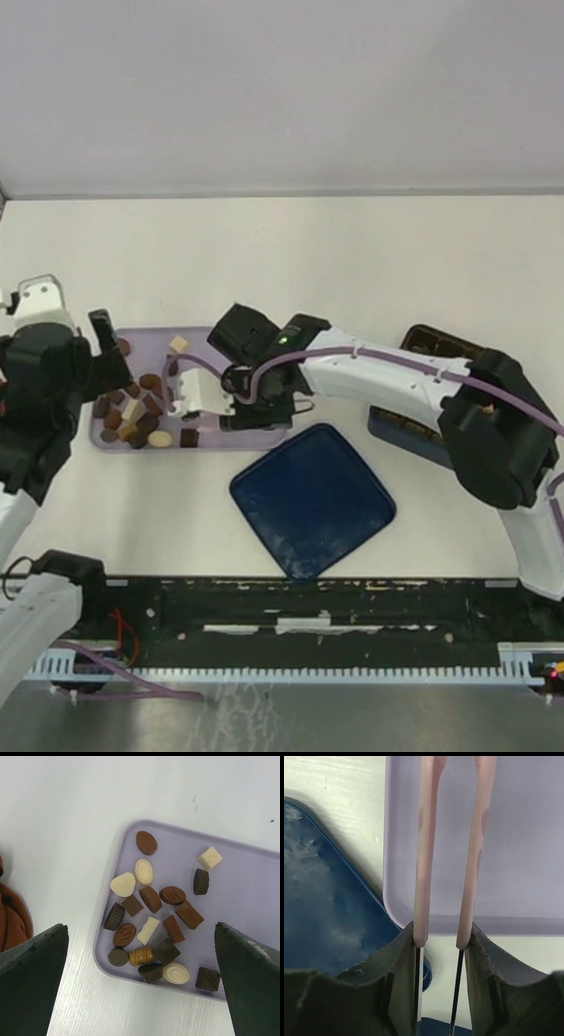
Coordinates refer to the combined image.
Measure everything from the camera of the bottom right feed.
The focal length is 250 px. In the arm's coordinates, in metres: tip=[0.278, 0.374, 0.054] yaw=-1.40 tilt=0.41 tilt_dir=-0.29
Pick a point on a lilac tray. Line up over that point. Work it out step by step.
Lilac tray: pixel (560, 843)
Where the gripper would land: (431, 892)
Error right in the image ≈ 0.094 m
Error up in the image ≈ 0.032 m
Image right, in the arm's axes = (cos(yaw), sin(yaw)) = (cos(-1.40), sin(-1.40)) = (0.170, -0.985)
Image up, in the arm's axes = (-sin(yaw), cos(yaw)) = (0.985, 0.170)
Move = error right × image right + error up × image up = 0.094 × (0.170, -0.985) + 0.032 × (0.985, 0.170) = (0.048, -0.087) m
New position = tip + move = (0.278, 0.374) + (0.048, -0.087) = (0.326, 0.287) m
Length of the move = √(0.048² + (-0.087)²) = 0.099 m
Lined up to begin with (within 0.02 m)? 0.099 ≥ 0.02, so no
